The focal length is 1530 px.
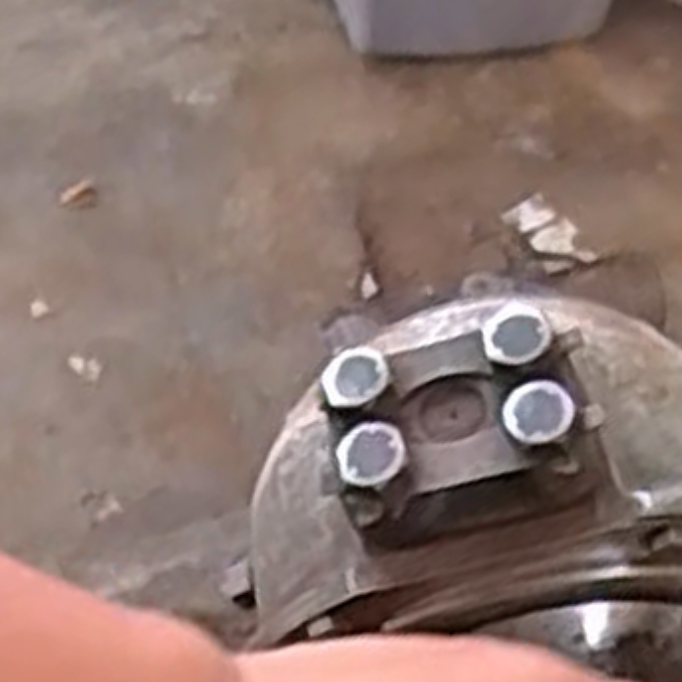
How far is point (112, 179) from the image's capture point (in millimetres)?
1042

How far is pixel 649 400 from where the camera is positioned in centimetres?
44.9

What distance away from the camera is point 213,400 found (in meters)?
0.930

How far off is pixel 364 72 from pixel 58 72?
8.83 inches

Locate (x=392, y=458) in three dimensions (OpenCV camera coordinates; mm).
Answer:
(14, 30, 400)

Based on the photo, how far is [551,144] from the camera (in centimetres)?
109.1

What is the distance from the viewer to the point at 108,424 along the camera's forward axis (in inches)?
36.13

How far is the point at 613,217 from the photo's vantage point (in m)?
1.038

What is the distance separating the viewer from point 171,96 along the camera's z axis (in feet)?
3.636

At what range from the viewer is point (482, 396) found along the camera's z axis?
0.416 m

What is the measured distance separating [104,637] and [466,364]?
0.518 feet

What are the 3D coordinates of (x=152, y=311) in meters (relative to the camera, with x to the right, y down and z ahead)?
(-0.119, -0.019, 0.974)

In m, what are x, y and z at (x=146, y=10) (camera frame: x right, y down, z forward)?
(-0.152, -0.257, 1.186)

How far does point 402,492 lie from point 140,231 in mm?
639

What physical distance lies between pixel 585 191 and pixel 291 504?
633 millimetres

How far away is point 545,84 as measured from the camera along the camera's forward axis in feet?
3.700
